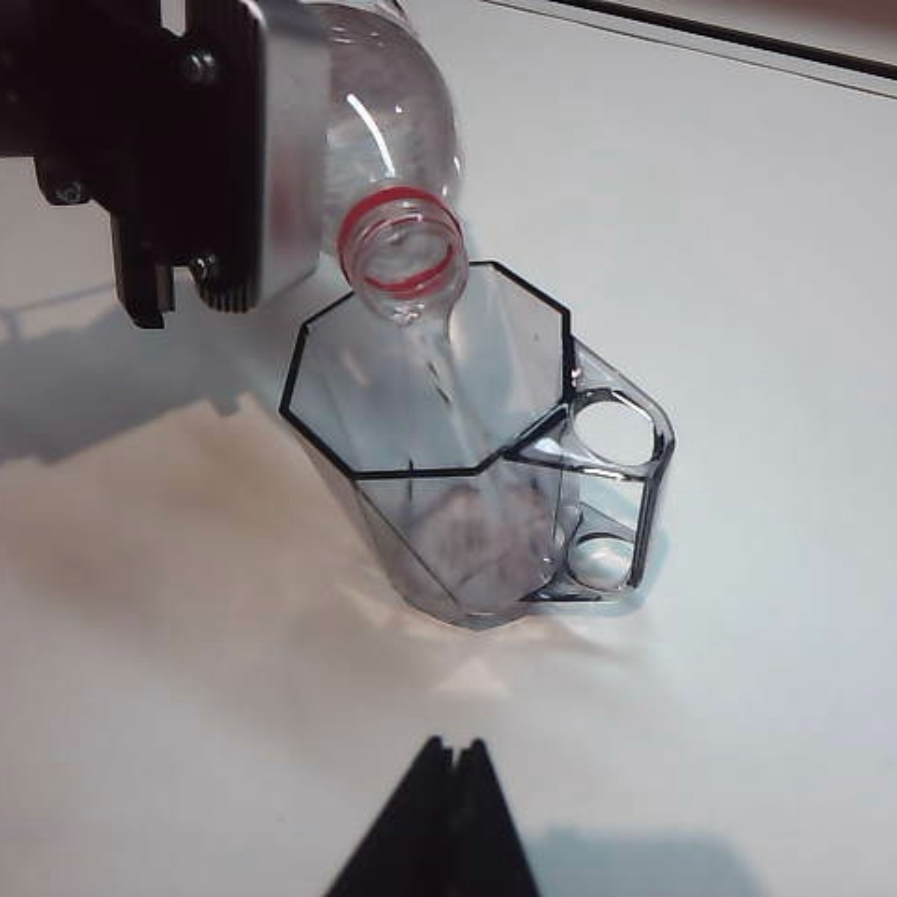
end effector to the mug at <475, 468> axial (inches) ... 4.3
